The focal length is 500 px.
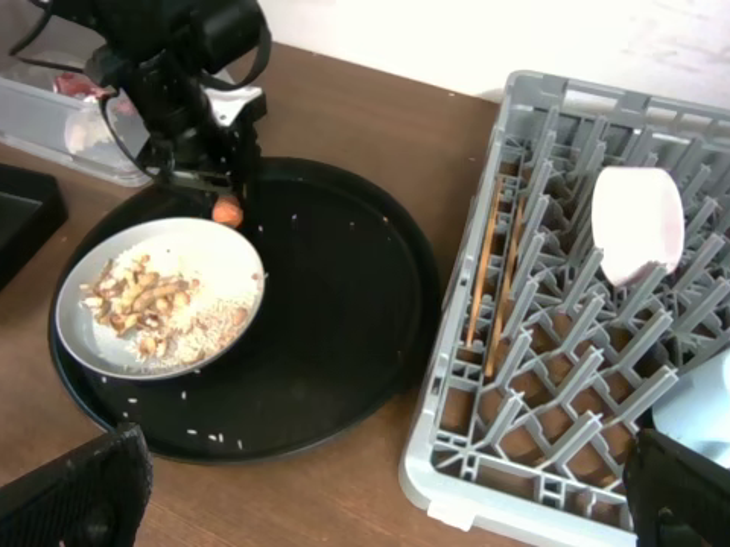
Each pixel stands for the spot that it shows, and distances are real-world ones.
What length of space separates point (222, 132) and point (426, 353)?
0.898 feet

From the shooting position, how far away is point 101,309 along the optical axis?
1.530 ft

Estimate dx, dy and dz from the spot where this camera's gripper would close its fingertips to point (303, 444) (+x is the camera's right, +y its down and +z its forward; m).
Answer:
(-0.051, 0.099, 0.293)

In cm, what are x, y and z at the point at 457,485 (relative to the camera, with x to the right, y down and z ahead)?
(6.6, 15.3, 35.3)

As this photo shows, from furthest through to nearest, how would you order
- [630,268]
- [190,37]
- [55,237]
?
[55,237]
[630,268]
[190,37]

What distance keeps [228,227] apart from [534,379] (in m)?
0.345

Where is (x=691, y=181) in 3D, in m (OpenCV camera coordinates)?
(0.403, -0.114, 0.592)

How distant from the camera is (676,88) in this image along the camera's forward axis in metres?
0.615

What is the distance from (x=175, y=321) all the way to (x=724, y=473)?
45.3 cm

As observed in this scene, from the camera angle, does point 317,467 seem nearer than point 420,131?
Yes

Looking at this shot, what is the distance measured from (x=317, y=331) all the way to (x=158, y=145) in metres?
0.221

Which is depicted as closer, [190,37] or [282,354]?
[190,37]

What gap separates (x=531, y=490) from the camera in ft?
1.220

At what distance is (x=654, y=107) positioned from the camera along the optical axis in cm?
57.6

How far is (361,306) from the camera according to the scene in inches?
19.26

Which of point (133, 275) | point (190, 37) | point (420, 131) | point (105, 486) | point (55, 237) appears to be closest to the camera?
point (105, 486)

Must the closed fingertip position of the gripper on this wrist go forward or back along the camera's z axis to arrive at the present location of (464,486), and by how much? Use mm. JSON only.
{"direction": "forward", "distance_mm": 257}

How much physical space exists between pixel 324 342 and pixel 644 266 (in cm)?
29.7

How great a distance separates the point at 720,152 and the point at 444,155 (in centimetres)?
33.1

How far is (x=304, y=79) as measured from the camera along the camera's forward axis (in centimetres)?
75.6

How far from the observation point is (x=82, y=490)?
0.248ft

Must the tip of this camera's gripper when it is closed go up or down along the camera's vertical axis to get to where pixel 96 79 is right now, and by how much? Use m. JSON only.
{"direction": "up", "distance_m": 0.182}

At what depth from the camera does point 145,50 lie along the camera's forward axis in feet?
1.158

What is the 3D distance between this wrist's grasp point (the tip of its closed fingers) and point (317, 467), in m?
0.323

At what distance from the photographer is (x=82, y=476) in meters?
0.076

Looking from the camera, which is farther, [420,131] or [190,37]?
[420,131]

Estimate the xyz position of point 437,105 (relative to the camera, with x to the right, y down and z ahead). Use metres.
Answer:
(0.107, -0.248, 0.724)
